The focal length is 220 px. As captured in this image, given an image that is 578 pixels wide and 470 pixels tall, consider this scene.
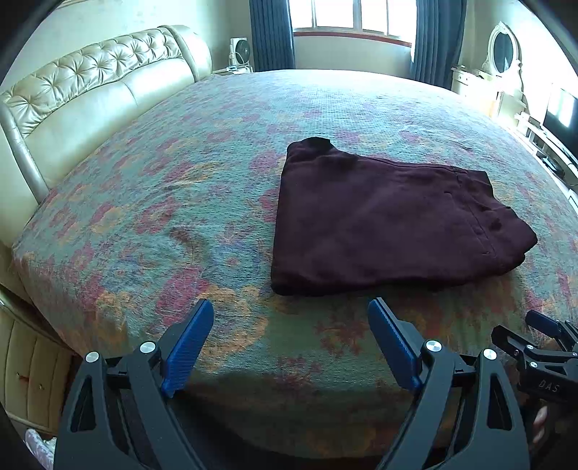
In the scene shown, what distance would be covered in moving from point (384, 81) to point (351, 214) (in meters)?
1.159

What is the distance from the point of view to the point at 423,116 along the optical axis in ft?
1.616

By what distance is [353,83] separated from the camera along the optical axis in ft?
2.536

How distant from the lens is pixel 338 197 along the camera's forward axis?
212mm

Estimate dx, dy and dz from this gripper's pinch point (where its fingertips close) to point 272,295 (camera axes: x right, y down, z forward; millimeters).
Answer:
(-14, 9, 49)

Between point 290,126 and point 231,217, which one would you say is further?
point 290,126

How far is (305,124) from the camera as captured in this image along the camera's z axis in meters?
0.434

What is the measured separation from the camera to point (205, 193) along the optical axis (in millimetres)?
291

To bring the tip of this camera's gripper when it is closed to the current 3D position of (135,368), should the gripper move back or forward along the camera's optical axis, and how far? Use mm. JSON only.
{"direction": "back", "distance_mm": 75}

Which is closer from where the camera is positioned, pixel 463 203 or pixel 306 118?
pixel 463 203

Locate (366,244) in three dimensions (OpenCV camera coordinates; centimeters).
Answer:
(6.2, 0.1, 17.2)

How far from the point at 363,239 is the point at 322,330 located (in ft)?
0.260

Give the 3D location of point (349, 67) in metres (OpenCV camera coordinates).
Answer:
(0.789, -2.295, 2.158)

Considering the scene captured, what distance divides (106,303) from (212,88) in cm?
114.0

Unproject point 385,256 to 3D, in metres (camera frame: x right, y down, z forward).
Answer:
(0.075, 0.010, 0.163)

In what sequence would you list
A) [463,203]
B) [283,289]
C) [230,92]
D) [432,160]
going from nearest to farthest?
[283,289]
[463,203]
[432,160]
[230,92]

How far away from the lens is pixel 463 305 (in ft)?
0.520

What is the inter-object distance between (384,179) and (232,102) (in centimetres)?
64.4

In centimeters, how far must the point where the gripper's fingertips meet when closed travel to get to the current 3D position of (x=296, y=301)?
4.6

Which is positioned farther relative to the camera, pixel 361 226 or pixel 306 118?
pixel 306 118

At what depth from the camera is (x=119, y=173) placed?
15.46 inches

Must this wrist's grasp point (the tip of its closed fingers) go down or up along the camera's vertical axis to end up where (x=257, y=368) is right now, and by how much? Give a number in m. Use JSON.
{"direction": "down", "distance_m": 0.055}

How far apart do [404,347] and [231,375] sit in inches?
4.75

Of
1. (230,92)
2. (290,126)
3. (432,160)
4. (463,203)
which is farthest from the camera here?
(230,92)

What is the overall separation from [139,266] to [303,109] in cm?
52.6

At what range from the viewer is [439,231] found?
17.7 centimetres

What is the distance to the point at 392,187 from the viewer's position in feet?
0.727
